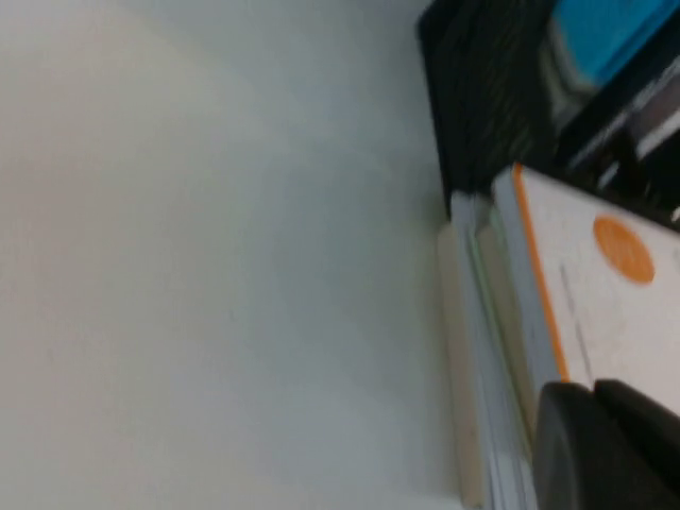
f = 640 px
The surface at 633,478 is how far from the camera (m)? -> It's about 0.079 metres away.
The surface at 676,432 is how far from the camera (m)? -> The depth is 0.090 metres.
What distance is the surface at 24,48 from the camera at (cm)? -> Depth: 33.7 centimetres.
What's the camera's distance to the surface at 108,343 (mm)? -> That's 276 millimetres.
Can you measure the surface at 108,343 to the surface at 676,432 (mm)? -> approx 235 millimetres
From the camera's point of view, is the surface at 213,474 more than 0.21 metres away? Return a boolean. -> True
